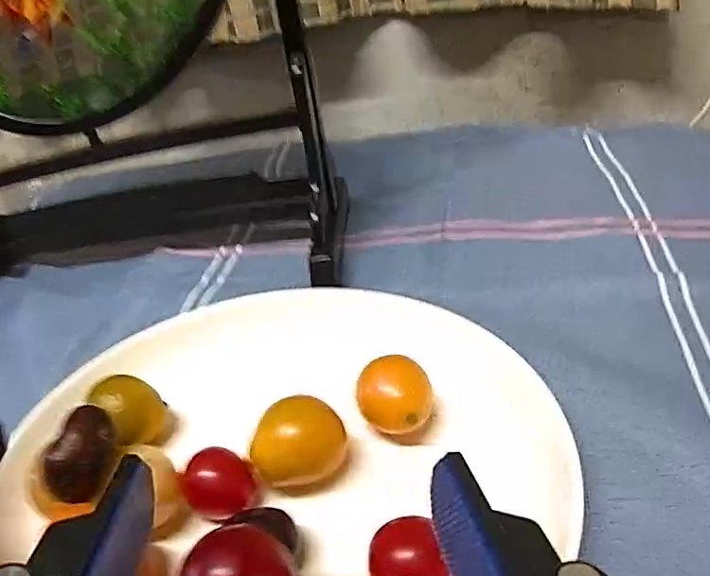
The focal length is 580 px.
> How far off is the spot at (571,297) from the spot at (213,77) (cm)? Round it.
90cm.
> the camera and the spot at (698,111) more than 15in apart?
Yes.
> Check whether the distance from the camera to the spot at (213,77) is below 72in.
Yes.
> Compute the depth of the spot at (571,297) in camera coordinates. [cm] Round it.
32cm.
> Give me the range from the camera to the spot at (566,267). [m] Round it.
0.34m.
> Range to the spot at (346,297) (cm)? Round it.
31cm.
